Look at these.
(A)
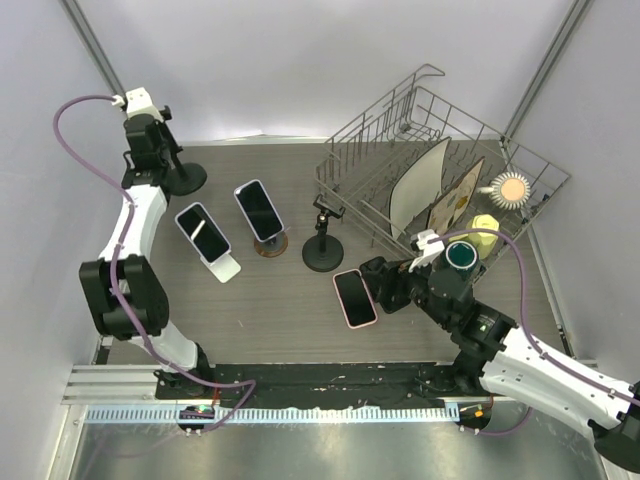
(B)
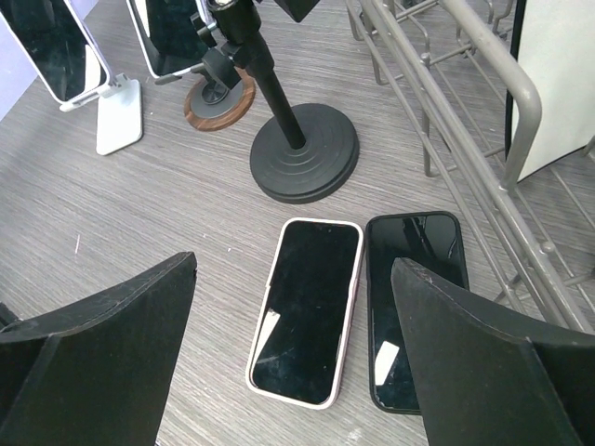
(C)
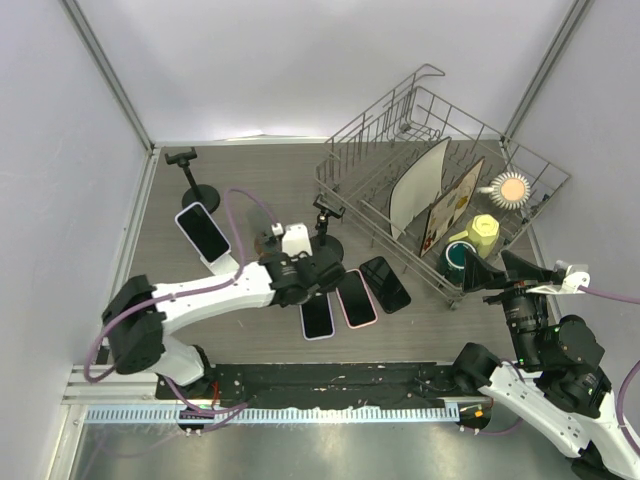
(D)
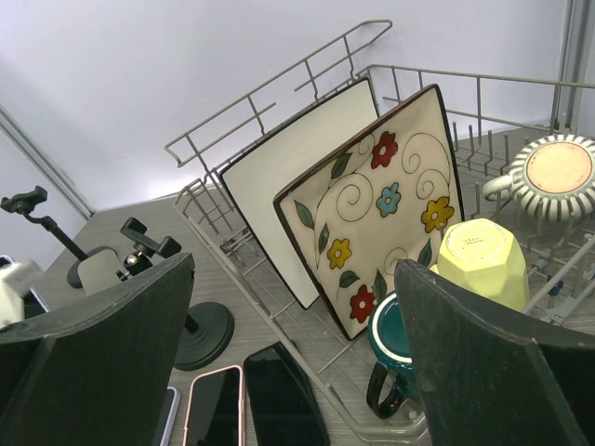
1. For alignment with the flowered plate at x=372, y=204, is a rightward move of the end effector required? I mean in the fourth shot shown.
yep
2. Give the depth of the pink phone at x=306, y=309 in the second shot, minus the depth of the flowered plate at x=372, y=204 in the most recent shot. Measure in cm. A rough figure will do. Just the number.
-8
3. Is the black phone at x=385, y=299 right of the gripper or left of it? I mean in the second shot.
right
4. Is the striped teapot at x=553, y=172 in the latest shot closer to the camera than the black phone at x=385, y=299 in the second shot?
nope
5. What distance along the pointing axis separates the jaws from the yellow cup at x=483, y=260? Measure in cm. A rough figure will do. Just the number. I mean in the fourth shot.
9
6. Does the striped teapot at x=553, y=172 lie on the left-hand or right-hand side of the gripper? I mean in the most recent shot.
right
